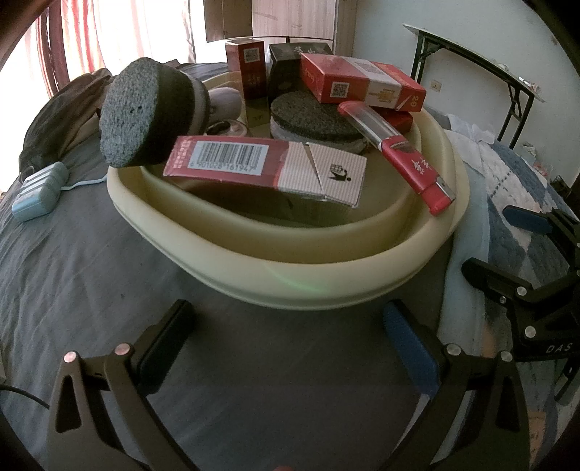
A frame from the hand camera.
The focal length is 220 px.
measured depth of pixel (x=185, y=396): 95 mm
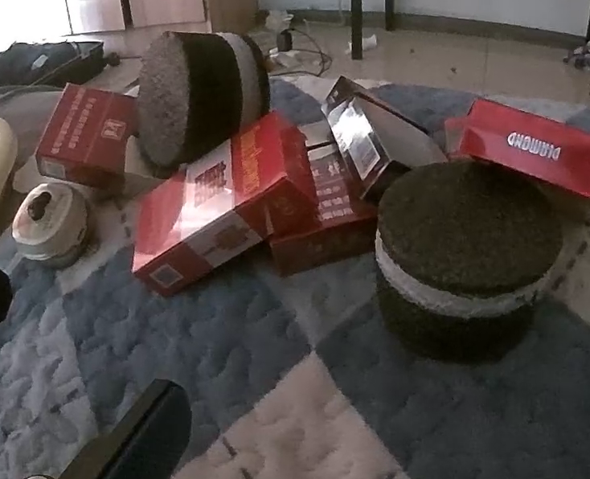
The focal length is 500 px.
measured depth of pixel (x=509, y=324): 206 mm
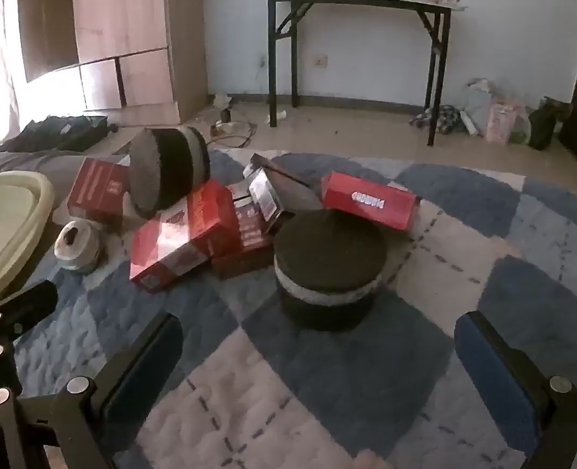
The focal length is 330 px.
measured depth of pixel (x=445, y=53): 1427 mm
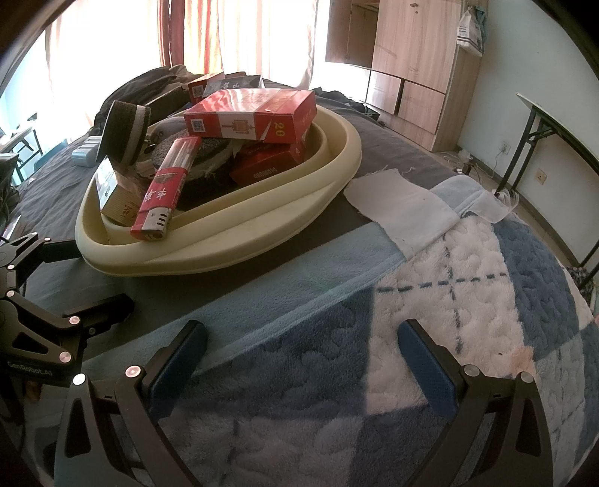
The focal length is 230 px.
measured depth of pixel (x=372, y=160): 238 mm
